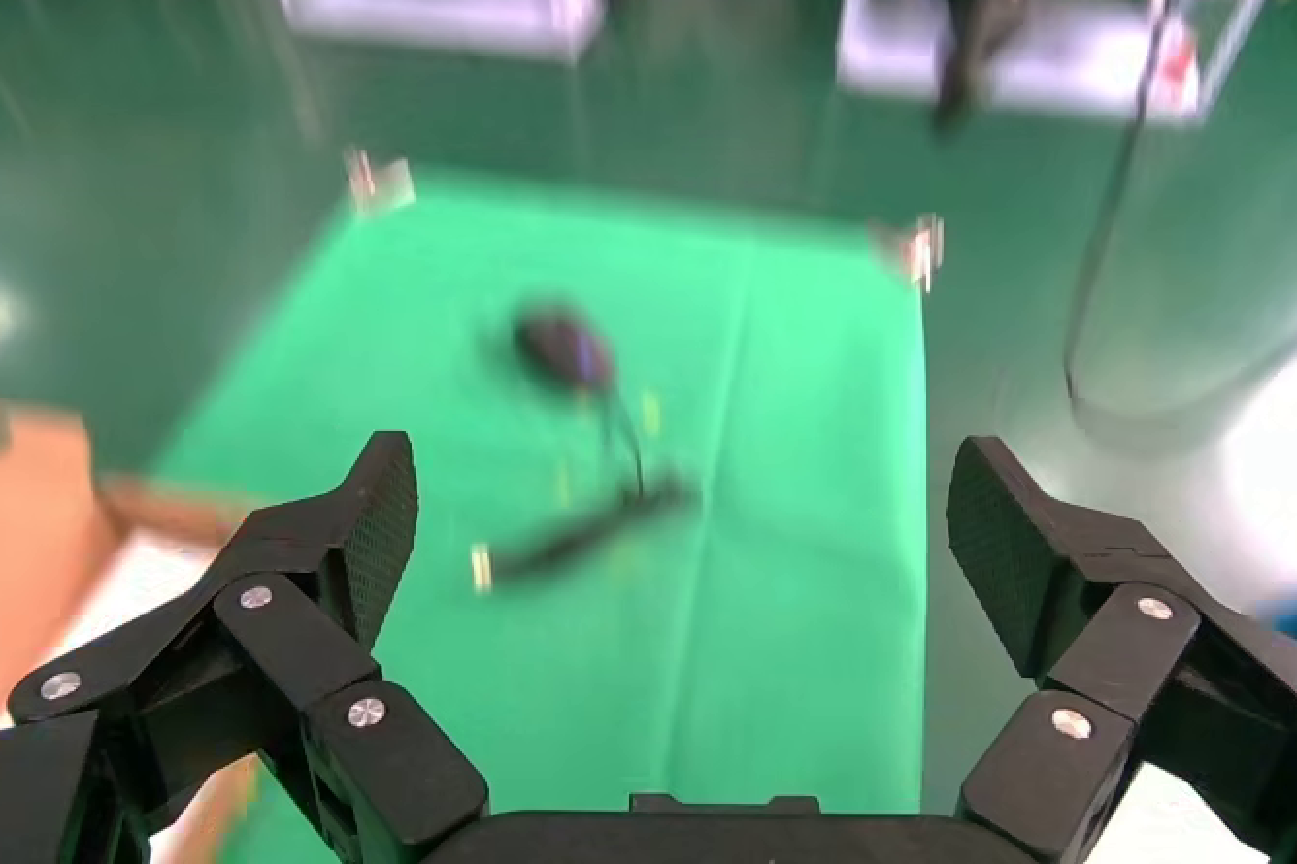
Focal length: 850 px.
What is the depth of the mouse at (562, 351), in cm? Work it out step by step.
Real span ≈ 5.6 cm
Edge pixels: (541, 373), (589, 325)
Span in pixels = √((589 - 541)² + (373 - 325)²) = 68 px
Depth = focal length · real span / span in pixels = 850 · 5.6 / 68 = 70.0 cm
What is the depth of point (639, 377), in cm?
66.6
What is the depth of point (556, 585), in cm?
55.4
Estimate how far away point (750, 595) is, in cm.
54.9
